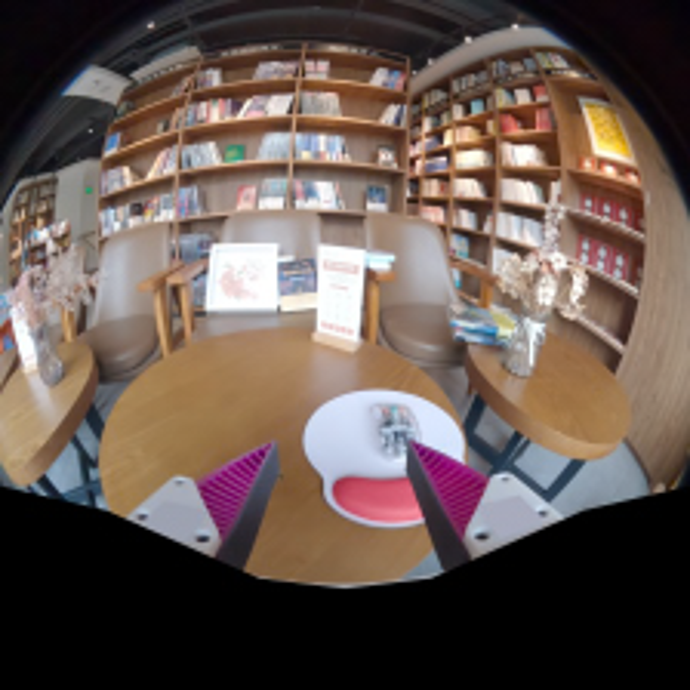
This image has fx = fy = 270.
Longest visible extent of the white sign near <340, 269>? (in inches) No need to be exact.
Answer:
~8in
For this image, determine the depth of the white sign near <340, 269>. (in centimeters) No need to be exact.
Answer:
~54cm
